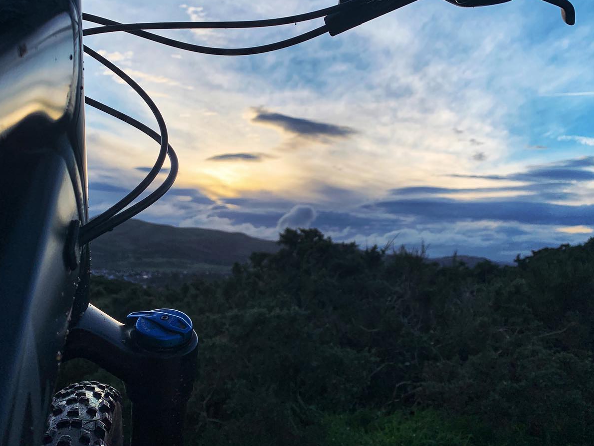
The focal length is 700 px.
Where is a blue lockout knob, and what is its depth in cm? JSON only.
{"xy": [161, 328], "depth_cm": 40.1}
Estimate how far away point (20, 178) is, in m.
0.326
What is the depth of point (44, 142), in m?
0.342
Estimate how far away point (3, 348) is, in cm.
29.7
